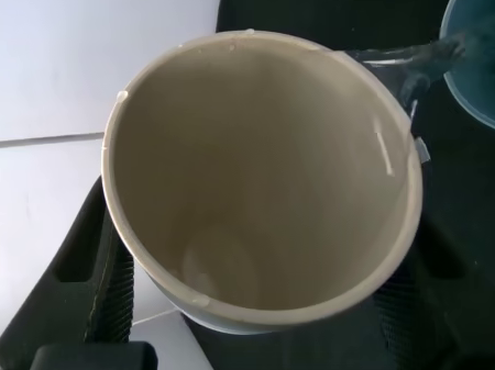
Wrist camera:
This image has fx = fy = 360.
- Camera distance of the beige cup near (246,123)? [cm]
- 12.0 centimeters, roughly.
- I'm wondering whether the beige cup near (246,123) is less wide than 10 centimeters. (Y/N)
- Y
